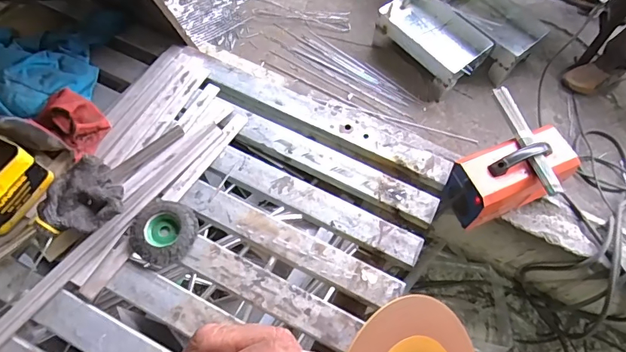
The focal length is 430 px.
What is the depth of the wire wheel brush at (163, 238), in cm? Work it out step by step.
Edge pixels: (127, 231), (198, 231)
Real span across the line of sight ≈ 10.8 cm
Span in the image = 198 - 127 = 71 px
Depth = focal length · real span / span in the image = 430 · 10.8 / 71 = 65.4 cm
